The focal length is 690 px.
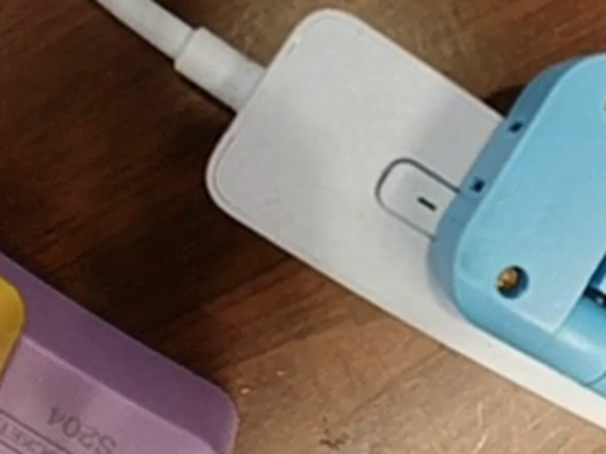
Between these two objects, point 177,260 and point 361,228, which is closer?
point 361,228

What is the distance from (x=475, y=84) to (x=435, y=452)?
0.091m

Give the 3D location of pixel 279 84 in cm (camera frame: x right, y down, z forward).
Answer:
(-0.5, -2.6, 12.5)

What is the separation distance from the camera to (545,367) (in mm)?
132

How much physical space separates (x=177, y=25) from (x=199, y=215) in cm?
4.3

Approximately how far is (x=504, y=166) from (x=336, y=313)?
0.063m

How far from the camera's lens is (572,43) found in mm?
152

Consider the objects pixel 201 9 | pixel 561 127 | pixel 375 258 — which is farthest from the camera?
pixel 201 9

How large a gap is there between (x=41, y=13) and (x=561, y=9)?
12.4 cm

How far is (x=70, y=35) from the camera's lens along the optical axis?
0.150 m

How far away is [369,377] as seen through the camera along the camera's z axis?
0.161m

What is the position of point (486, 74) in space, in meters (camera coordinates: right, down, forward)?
(0.042, -0.035, 0.153)

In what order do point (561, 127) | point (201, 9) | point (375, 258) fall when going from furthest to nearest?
point (201, 9) → point (375, 258) → point (561, 127)

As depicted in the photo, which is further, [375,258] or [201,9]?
[201,9]

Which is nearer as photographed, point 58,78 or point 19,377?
point 19,377

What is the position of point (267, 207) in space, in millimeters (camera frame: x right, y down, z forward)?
(-7, -4, 128)

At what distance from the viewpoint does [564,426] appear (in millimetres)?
164

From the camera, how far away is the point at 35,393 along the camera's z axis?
0.128 m

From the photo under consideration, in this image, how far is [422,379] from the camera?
0.161m

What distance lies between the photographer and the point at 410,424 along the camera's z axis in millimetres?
163

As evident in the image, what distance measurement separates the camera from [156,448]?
5.13 inches

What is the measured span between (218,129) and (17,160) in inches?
1.92
